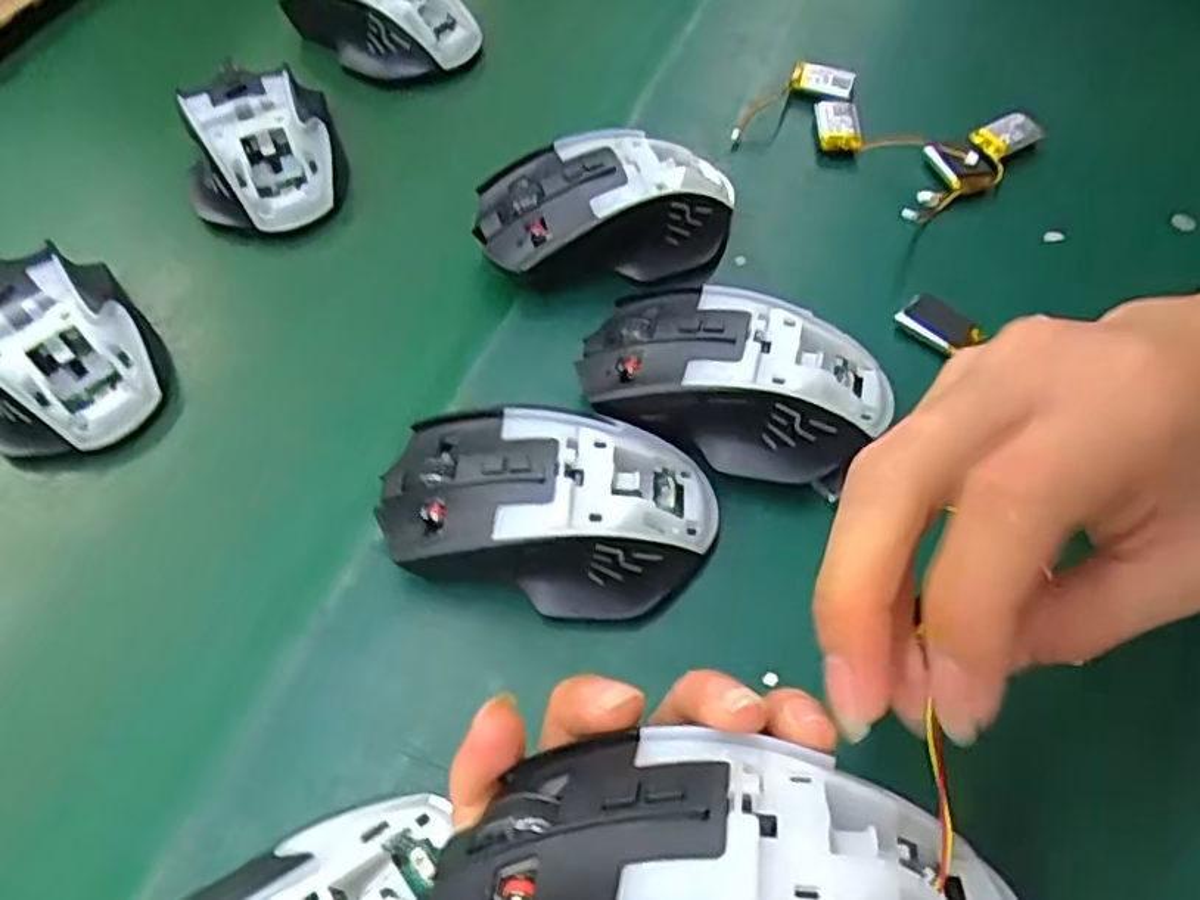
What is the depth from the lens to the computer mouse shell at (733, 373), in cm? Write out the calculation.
Opposite edges: (610, 314), (869, 443)
True size parallel to the image plane ≈ 10.8 cm
Size in the image = √((869 − 610)² + (443 − 314)²) = 289 px
Focal length ≈ 840 px
Distance = focal length × true size / size in the image = 840 × 10.8 / 289 = 31.4 cm
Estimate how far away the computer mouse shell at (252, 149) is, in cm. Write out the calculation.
Opposite edges: (192, 169), (348, 168)
True size parallel to the image plane ≈ 7.4 cm
Size in the image = √((348 − 192)² + (169 − 168)²) = 156 px
Distance = focal length × true size / size in the image = 840 × 7.4 / 156 = 39.8 cm
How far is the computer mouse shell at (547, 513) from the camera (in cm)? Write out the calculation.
Opposite edges: (396, 459), (705, 561)
True size parallel to the image plane ≈ 11.3 cm
Size in the image = √((705 − 396)² + (561 − 459)²) = 325 px
Distance = focal length × true size / size in the image = 840 × 11.3 / 325 = 29.2 cm
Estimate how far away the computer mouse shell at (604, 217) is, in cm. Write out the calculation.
Opposite edges: (475, 211), (734, 207)
True size parallel to the image plane ≈ 11.4 cm
Size in the image = √((734 − 475)² + (211 − 207)²) = 259 px
Distance = focal length × true size / size in the image = 840 × 11.4 / 259 = 37.0 cm
